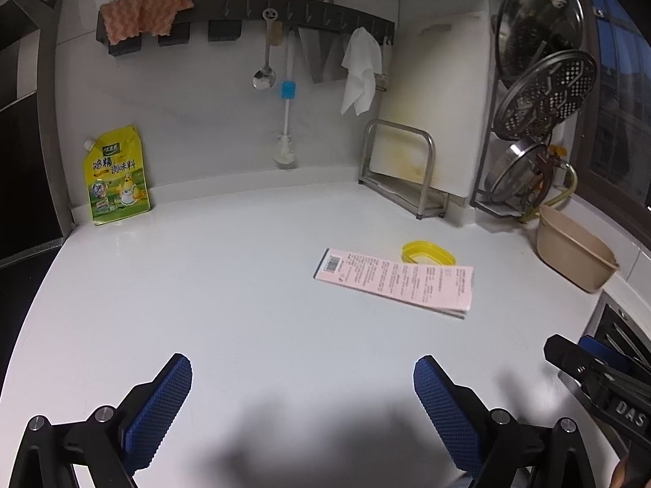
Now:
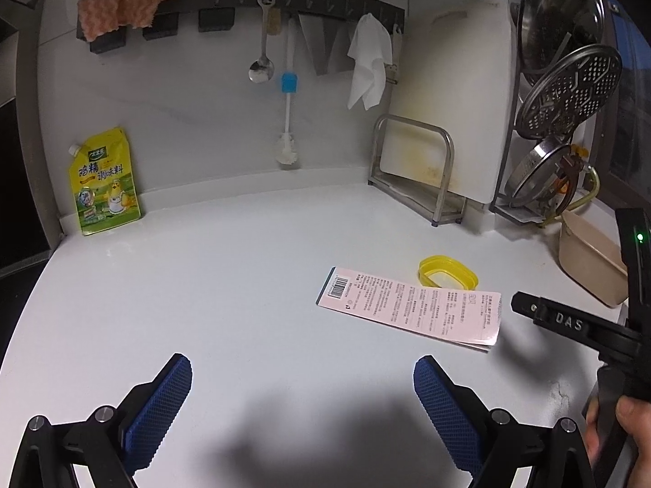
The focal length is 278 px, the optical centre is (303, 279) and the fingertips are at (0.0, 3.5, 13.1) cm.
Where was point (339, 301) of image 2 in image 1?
[333, 275]
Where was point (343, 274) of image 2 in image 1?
[336, 253]
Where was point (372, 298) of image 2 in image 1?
[361, 272]
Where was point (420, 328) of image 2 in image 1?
[403, 296]
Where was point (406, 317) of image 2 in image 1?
[391, 287]
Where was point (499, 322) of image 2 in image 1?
[471, 290]
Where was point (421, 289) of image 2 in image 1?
[404, 265]
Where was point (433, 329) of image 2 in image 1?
[414, 297]
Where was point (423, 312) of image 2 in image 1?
[406, 284]
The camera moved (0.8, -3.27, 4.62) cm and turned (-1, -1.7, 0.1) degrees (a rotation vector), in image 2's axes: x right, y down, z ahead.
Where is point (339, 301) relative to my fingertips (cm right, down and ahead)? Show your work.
Match in image 1: (333, 275)
Lens distortion: small
Corrected for the turn = (333, 275) rotated by (1, 1.7, -0.1) degrees = (341, 270)
Parallax in y = 270 - 301 = -31 px
Pixels from centre = 270 - 279 = -9 px
Depth = (focal length * move down - pixels from centre * move ahead) / parallax = (278 * (-3.27) - (-9) * 4.62) / (-31) = (-909.06 - (-41.58)) / (-31) = -867.48 / (-31) = 28.0 cm
Right of the camera = (x - centre x) * depth / focal length = (339 - 303) * 28.0 / 278 = 3.6 cm
Down from the camera = (y - centre y) * depth / focal length = (301 - 279) * 28.0 / 278 = 2.2 cm
From the fingertips = (right, down, depth) - fingertips = (3.6, 2.2, 28.0) - (0.0, 3.5, 13.1) = (3.6, -1.3, 14.9) cm
Would closing now pinch that exact spot? no
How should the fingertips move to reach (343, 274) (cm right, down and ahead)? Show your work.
Match in image 1: (336, 253)
Lens distortion: small
Corrected for the turn = (336, 253) rotated by (1, 1.7, -0.1) degrees = (344, 248)
Parallax in y = 248 - 274 = -26 px
Pixels from centre = 248 - 279 = -31 px
Depth = (focal length * move down - pixels from centre * move ahead) / parallax = (278 * (-3.27) - (-31) * 4.62) / (-26) = (-909.06 - (-143.22)) / (-26) = -765.84 / (-26) = 29.5 cm
Right of the camera = (x - centre x) * depth / focal length = (343 - 303) * 29.5 / 278 = 4.2 cm
Down from the camera = (y - centre y) * depth / focal length = (274 - 279) * 29.5 / 278 = -0.5 cm
From the fingertips = (right, down, depth) - fingertips = (4.2, -0.5, 29.5) - (0.0, 3.5, 13.1) = (4.2, -4.0, 16.4) cm
Would closing now pinch that exact spot? no
